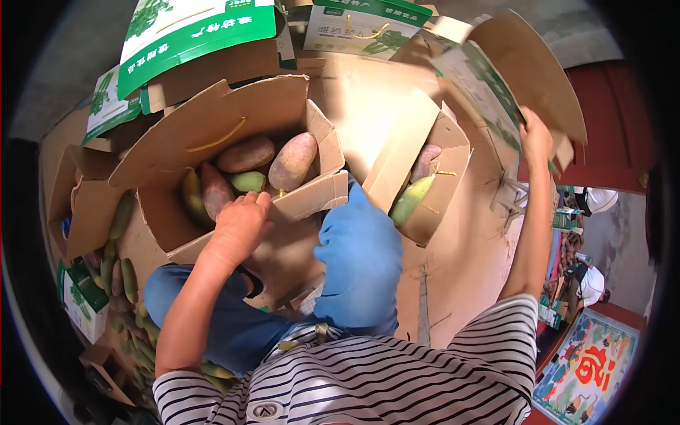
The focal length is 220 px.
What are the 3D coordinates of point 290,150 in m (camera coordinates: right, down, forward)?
(-0.085, -0.140, 0.438)

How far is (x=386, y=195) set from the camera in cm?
49.2

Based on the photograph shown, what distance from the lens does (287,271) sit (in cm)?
71.9

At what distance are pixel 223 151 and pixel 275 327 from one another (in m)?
0.404

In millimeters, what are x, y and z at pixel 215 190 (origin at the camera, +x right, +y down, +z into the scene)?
(-251, -58, 422)

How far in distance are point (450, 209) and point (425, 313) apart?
508mm

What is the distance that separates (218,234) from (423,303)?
3.049 feet

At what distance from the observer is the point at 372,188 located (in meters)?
0.471

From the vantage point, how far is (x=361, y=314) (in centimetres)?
32.0

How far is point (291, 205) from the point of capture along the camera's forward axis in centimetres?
36.9

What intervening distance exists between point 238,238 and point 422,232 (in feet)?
1.557

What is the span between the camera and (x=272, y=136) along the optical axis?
45.8 cm

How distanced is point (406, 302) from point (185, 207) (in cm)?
89.5

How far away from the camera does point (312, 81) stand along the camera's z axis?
68.1 centimetres

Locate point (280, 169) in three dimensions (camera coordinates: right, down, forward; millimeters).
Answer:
(-113, -108, 467)

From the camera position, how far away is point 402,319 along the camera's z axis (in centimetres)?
87.7

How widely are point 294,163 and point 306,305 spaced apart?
1.287ft

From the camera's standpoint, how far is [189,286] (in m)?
0.232
